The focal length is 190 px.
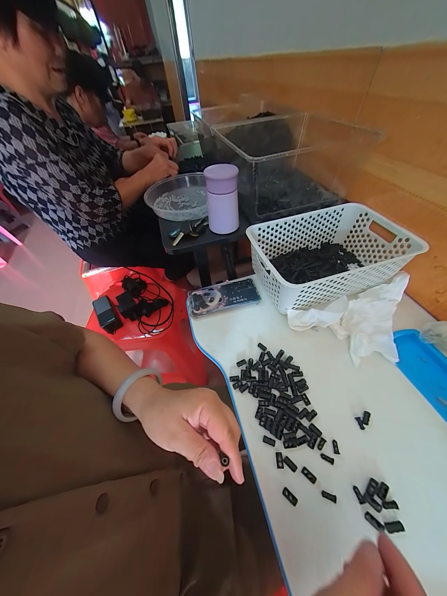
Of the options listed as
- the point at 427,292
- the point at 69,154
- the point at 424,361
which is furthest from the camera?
the point at 69,154

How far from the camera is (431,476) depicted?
0.258m

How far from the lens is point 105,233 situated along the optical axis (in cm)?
74.0

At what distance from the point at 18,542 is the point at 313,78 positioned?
1.102m

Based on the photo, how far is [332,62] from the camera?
0.550 meters

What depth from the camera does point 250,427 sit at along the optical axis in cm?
30.1

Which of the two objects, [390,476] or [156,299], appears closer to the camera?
[390,476]

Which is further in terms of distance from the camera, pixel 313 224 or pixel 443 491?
pixel 313 224

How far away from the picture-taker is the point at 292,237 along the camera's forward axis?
0.514m

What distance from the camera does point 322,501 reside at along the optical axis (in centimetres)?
24.6

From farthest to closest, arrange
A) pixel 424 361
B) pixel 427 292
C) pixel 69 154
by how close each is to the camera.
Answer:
pixel 69 154 > pixel 427 292 > pixel 424 361

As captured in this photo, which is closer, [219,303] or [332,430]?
[332,430]

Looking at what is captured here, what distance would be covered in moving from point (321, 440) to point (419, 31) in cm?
98.6

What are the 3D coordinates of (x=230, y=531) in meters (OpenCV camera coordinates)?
(0.011, 0.357, 0.292)

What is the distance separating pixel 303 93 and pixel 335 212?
1.843 ft

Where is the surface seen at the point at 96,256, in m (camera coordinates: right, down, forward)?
(-0.512, -0.168, 0.770)

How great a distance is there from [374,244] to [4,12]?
1160 millimetres

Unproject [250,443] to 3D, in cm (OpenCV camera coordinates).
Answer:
(4.1, 21.8, 28.8)

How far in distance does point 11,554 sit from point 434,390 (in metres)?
0.552

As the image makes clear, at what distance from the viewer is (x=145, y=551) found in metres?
0.191

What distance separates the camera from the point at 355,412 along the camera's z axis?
0.305 meters

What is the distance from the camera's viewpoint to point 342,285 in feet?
1.266

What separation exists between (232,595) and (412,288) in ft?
2.031
